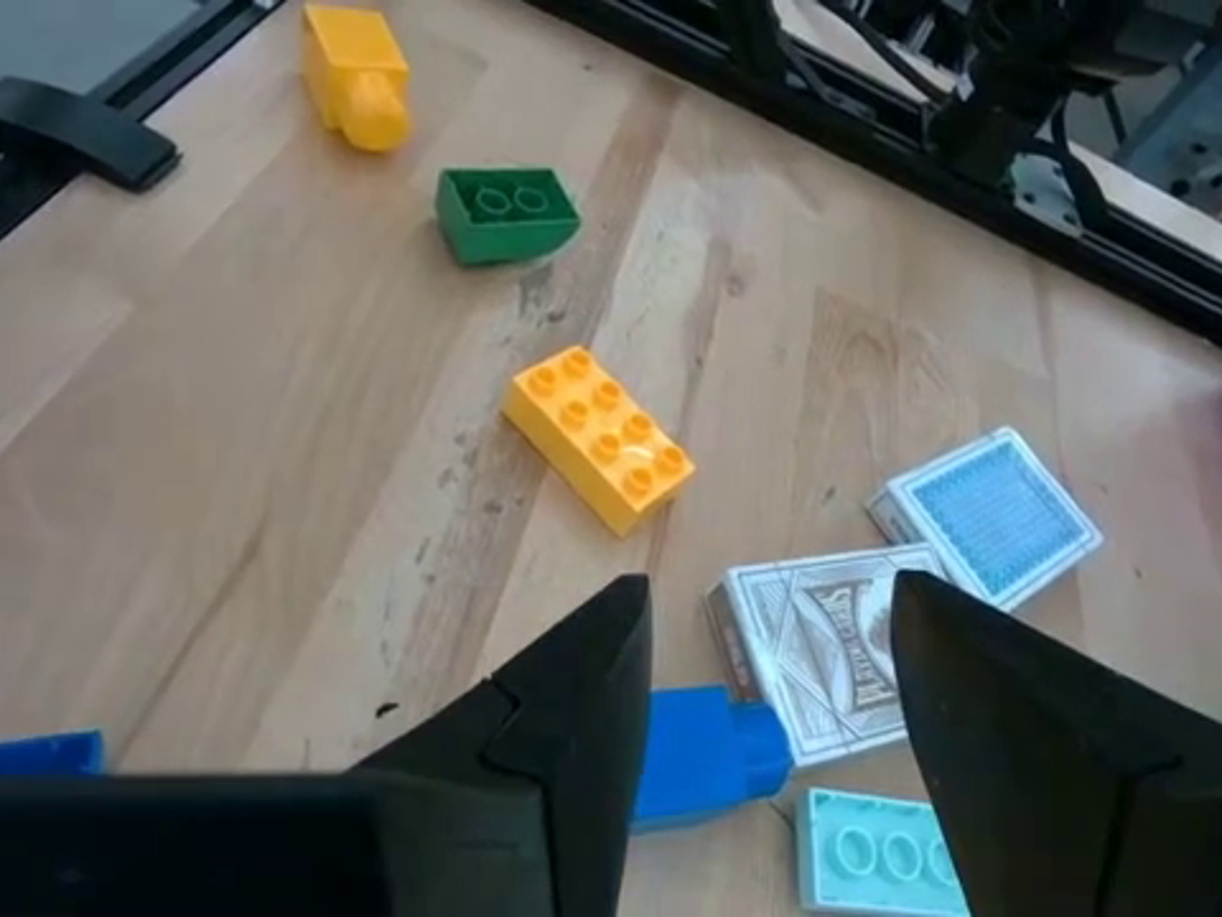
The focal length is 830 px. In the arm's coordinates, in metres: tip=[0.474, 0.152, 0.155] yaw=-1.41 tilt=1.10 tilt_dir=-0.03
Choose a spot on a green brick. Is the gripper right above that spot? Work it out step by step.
Green brick: at (507, 215)
Spot straight below the gripper: (534, 877)
Error right in the picture ≈ -0.048 m
Error up in the picture ≈ 0.226 m
Picture right, in the arm's axes = (cos(yaw), sin(yaw)) = (cos(-1.41), sin(-1.41)) = (0.160, -0.987)
Picture up, in the arm's axes = (-sin(yaw), cos(yaw)) = (0.987, 0.160)
Move = error right × picture right + error up × picture up = -0.048 × (0.160, -0.987) + 0.226 × (0.987, 0.160) = (0.215, 0.084) m
Goal = tip + move = (0.474, 0.152) + (0.215, 0.084) = (0.689, 0.236) m
Length of the move = √(0.215² + 0.084²) = 0.231 m
Lined up (within 0.02 m)? 0.231 ≥ 0.02, so no
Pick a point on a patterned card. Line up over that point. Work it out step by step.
Patterned card: at (795, 610)
Spot straight below the gripper: (534, 877)
Error right in the picture ≈ 0.071 m
Error up in the picture ≈ 0.083 m
Picture right, in the arm's axes = (cos(yaw), sin(yaw)) = (cos(-1.41), sin(-1.41)) = (0.160, -0.987)
Picture up, in the arm's axes = (-sin(yaw), cos(yaw)) = (0.987, 0.160)
Move = error right × picture right + error up × picture up = 0.071 × (0.160, -0.987) + 0.083 × (0.987, 0.160) = (0.093, -0.057) m
Goal = tip + move = (0.474, 0.152) + (0.093, -0.057) = (0.567, 0.095) m
Length of the move = √(0.093² + (-0.057)²) = 0.109 m
Lined up to begin with (within 0.02 m)? 0.109 ≥ 0.02, so no
